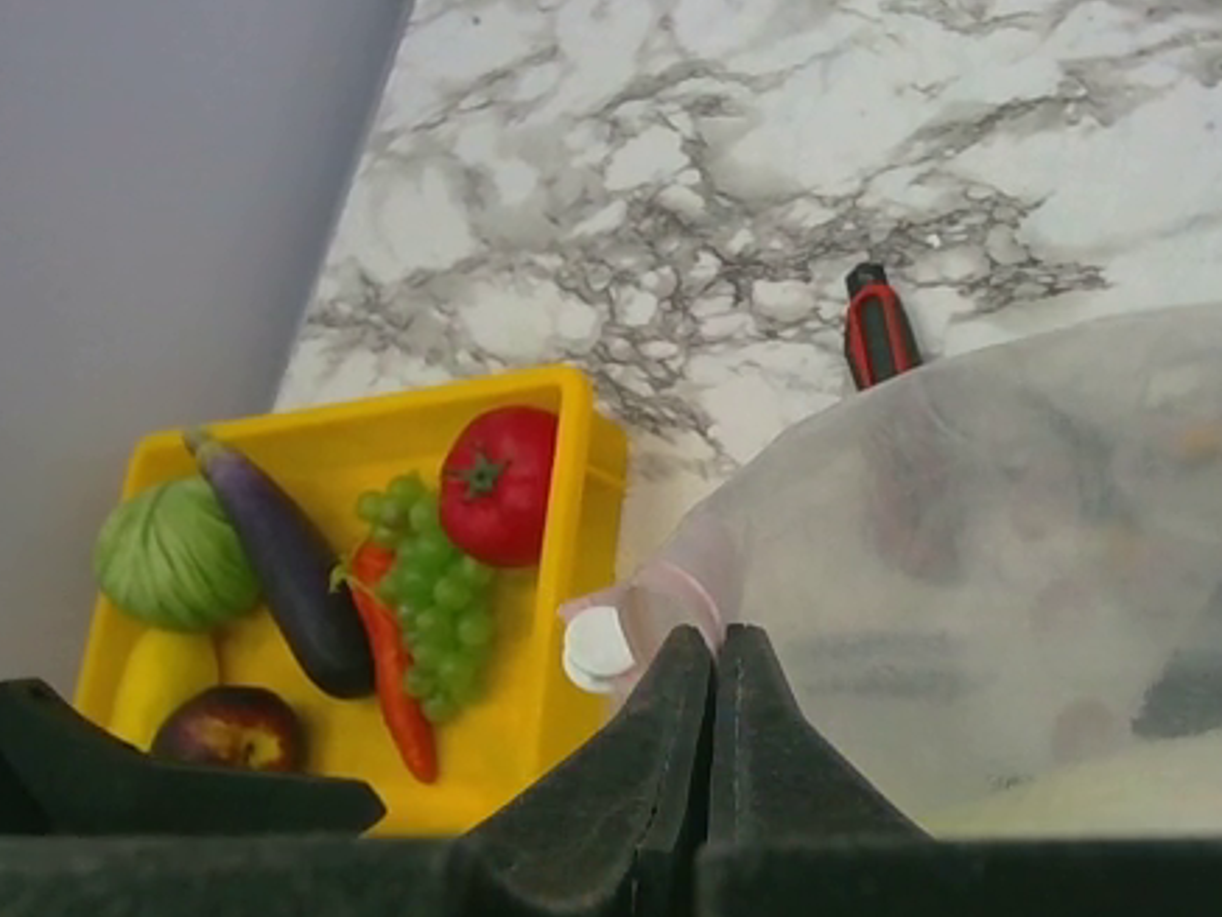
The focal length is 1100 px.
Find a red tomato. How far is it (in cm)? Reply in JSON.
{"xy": [501, 459], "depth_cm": 53.7}
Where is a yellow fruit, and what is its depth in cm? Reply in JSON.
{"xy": [166, 669], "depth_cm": 65.6}
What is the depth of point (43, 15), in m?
0.651
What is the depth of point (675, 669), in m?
0.124
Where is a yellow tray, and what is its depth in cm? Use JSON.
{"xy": [328, 454], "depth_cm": 66.6}
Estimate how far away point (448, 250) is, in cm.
70.4
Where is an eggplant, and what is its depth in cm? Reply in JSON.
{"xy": [286, 546], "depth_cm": 61.9}
